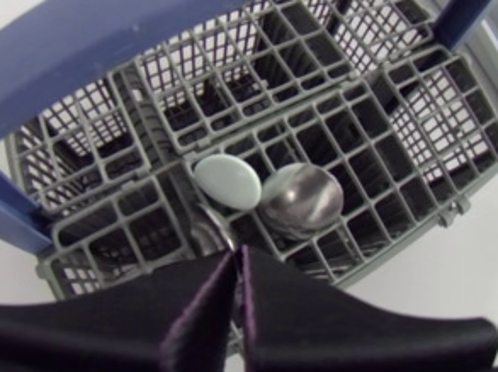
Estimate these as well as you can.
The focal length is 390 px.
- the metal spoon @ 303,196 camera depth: 13 cm
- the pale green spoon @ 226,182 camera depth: 13 cm
